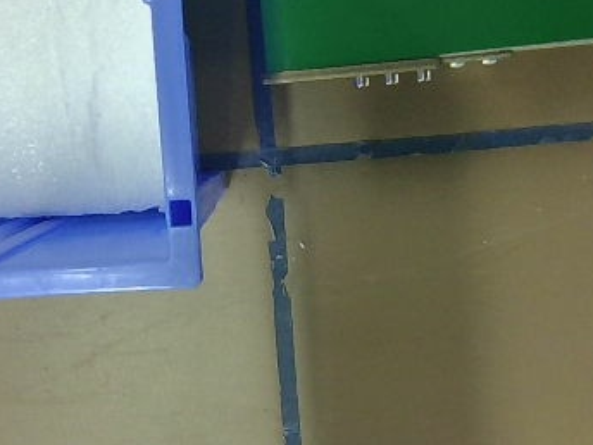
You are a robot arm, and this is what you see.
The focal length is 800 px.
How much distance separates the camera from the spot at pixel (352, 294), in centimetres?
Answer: ~45.1 cm.
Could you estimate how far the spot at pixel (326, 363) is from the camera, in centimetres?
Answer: ~45.6 cm.
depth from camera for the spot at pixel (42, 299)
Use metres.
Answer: ~0.448 m.
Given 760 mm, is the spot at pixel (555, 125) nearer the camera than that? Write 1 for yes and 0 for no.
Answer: 1
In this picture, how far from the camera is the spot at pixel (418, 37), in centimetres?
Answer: ~36.0 cm.
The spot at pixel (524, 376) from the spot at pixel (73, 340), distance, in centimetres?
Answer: ~25.6 cm.
